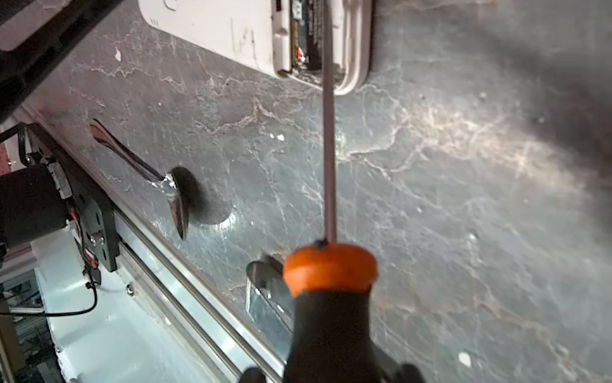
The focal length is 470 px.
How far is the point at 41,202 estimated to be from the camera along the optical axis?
42.9 centimetres

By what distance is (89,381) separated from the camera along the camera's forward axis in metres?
0.74

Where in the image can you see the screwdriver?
[325,316]

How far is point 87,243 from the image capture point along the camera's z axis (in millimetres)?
456

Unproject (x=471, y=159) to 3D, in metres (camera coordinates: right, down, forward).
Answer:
(0.047, -0.009, 0.132)

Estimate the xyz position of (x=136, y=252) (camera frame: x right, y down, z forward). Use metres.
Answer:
(-0.133, 0.042, 0.392)

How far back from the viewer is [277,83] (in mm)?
186

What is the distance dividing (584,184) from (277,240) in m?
0.14

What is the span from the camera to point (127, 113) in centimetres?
31.5

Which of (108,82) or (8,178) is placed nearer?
(108,82)

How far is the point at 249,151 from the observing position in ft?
0.71

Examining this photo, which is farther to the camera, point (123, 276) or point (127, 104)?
point (123, 276)

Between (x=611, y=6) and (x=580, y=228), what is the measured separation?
5.0 cm

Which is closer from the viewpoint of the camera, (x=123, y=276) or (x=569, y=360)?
(x=569, y=360)

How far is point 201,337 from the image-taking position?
13.32 inches

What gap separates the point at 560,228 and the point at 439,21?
59mm

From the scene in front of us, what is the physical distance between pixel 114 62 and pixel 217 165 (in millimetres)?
118

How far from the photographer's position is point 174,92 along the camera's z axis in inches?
10.05
